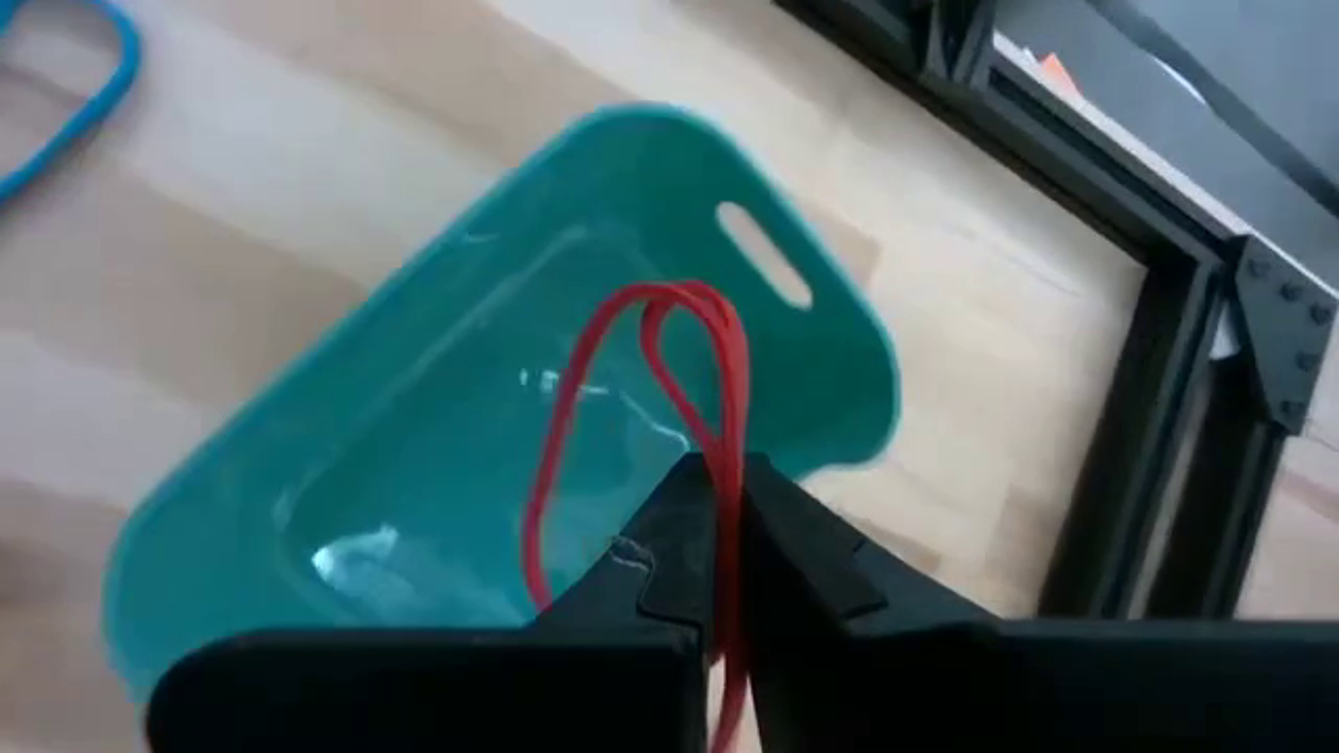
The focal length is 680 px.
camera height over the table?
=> about 0.200 meters
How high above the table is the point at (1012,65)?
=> about 0.016 meters
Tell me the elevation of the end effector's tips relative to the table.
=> about 0.099 meters
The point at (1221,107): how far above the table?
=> about 0.000 meters
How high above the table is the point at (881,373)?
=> about 0.056 meters
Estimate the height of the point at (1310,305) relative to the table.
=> about 0.019 meters
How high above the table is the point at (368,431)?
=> about 0.000 meters
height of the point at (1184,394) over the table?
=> about 0.016 meters
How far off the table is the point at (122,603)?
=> about 0.062 meters
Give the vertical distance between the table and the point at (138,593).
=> about 0.059 meters
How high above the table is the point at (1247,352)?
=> about 0.017 meters
